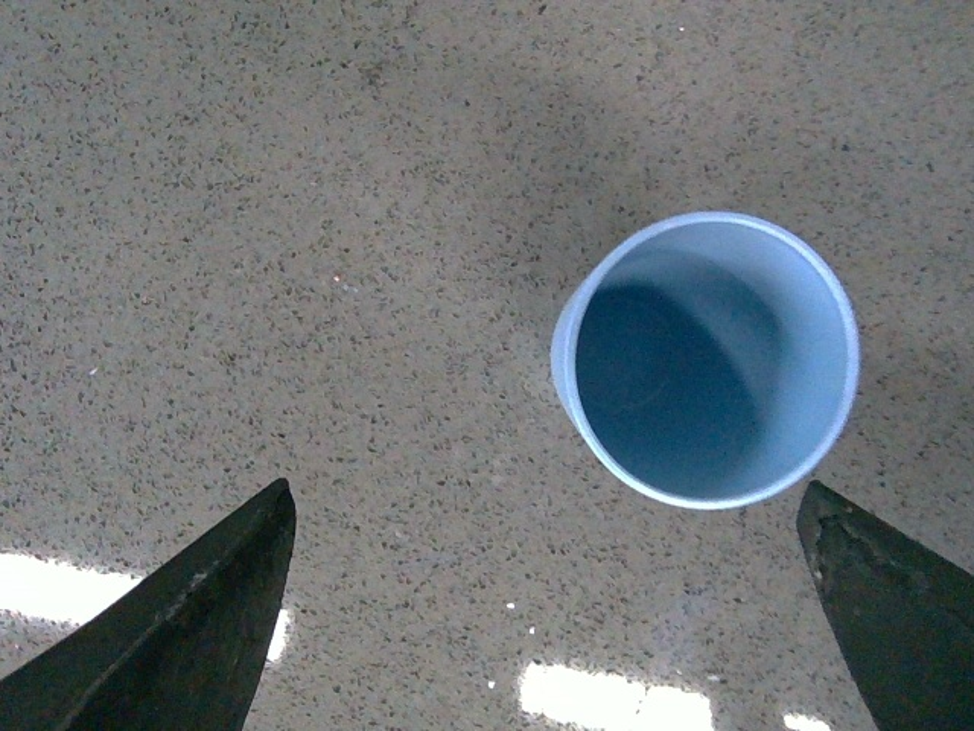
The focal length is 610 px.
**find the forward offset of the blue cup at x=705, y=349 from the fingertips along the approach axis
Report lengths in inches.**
5.4 inches.

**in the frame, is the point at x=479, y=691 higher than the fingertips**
No.

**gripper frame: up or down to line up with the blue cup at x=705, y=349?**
Down.

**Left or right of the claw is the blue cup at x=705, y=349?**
Right.

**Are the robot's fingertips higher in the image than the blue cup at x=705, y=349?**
No.

